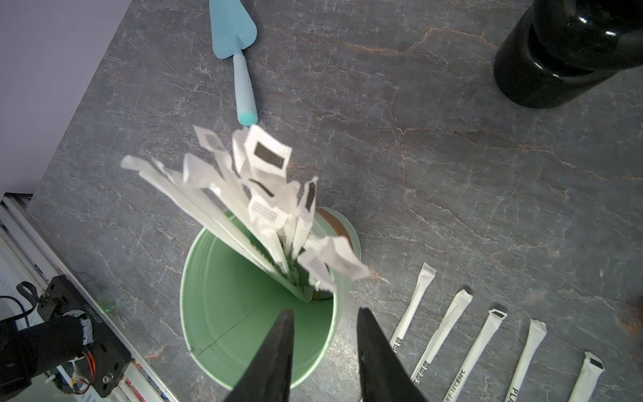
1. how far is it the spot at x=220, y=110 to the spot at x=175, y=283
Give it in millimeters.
245 mm
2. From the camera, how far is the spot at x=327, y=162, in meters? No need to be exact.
0.29 m
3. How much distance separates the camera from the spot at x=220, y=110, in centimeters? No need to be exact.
33 cm
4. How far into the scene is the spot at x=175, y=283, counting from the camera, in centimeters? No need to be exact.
33 cm
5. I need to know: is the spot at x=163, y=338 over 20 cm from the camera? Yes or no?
yes
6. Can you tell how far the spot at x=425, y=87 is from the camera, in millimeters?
268 mm
